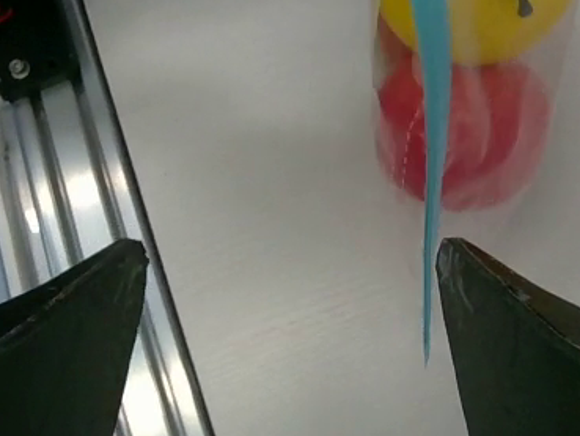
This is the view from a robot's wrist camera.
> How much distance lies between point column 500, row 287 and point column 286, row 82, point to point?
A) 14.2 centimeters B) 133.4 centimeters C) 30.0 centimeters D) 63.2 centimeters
C) 30.0 centimeters
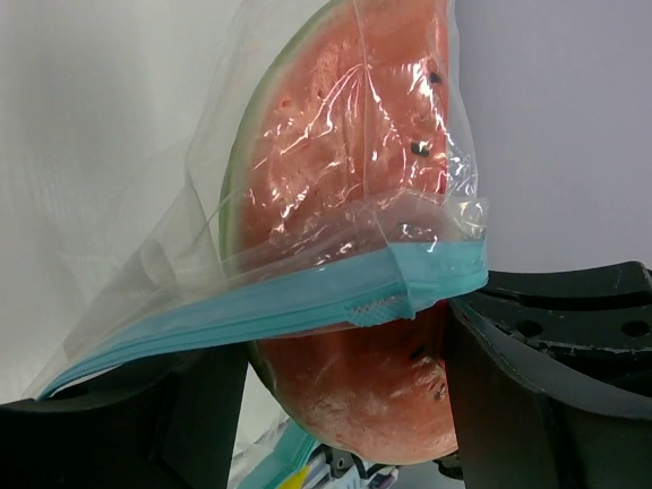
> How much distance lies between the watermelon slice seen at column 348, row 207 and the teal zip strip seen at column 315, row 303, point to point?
2.6 centimeters.
